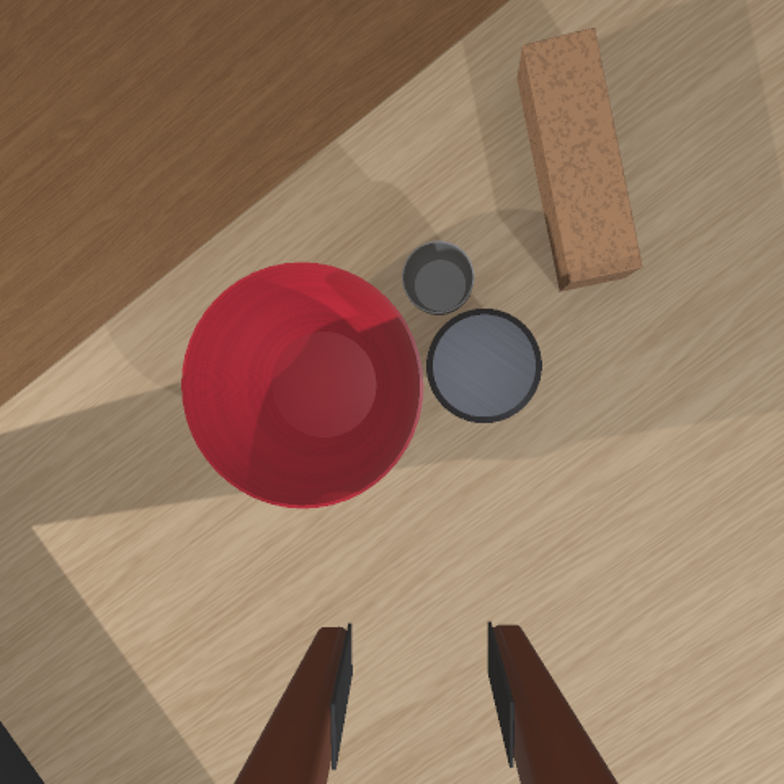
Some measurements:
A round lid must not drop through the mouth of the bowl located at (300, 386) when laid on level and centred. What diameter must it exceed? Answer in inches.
Roughly 6.3 inches.
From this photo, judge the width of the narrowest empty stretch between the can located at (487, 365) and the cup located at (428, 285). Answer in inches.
Roughly 0.4 inches.
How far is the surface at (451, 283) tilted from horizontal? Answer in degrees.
Roughly 0°.
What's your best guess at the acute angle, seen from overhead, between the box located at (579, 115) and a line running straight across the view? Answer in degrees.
Roughly 78°.
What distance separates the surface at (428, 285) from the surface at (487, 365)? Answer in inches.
Roughly 5.5 inches.
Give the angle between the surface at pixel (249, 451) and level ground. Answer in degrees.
Roughly 60°.
